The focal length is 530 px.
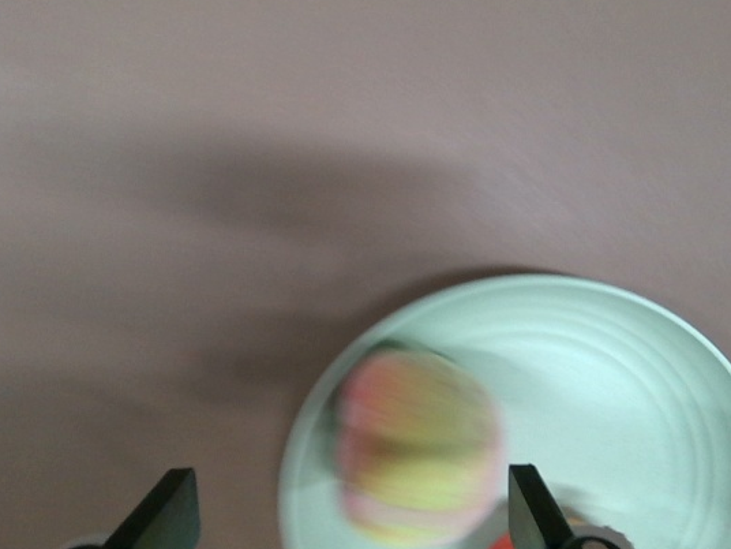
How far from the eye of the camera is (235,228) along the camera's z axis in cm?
26.1

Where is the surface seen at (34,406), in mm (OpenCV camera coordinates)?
(-175, 70, 284)

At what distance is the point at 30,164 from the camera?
0.264 metres

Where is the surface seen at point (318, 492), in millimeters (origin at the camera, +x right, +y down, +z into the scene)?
(-24, 111, 267)

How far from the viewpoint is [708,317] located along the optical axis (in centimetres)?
24.9

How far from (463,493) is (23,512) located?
0.244 meters

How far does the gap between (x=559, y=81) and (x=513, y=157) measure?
4.0cm

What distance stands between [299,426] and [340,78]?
169 millimetres

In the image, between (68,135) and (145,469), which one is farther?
(145,469)

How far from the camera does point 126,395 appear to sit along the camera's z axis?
0.279 metres

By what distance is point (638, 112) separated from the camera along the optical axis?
237 mm

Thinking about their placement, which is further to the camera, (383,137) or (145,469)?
(145,469)

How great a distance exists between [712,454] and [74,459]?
331mm

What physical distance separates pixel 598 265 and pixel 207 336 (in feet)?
0.645

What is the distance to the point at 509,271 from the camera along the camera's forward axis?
0.254 metres

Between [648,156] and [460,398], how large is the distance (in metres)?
0.142

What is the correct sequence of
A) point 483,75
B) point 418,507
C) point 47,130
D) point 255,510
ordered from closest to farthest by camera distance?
point 418,507 < point 483,75 < point 47,130 < point 255,510

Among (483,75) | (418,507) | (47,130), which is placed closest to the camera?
(418,507)

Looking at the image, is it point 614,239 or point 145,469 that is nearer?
point 614,239

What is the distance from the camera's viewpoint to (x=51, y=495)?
0.291 m

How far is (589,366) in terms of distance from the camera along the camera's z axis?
253 millimetres

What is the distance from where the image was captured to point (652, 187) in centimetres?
24.2

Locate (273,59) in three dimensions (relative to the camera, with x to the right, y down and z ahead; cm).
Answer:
(-4.2, -9.9, 24.8)
